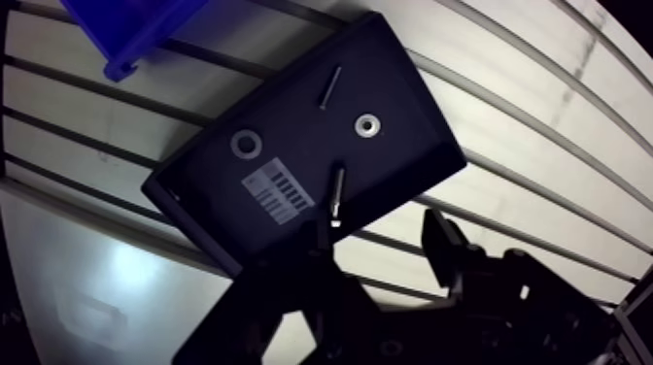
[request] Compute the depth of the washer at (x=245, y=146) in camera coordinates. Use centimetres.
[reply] 27.0 cm
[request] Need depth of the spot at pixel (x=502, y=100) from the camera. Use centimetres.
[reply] 26.4 cm
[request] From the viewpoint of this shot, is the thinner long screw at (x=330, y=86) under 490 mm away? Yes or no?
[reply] yes
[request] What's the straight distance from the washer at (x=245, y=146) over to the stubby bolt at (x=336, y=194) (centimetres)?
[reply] 7.7 cm
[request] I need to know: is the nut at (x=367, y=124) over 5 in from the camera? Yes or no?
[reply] yes
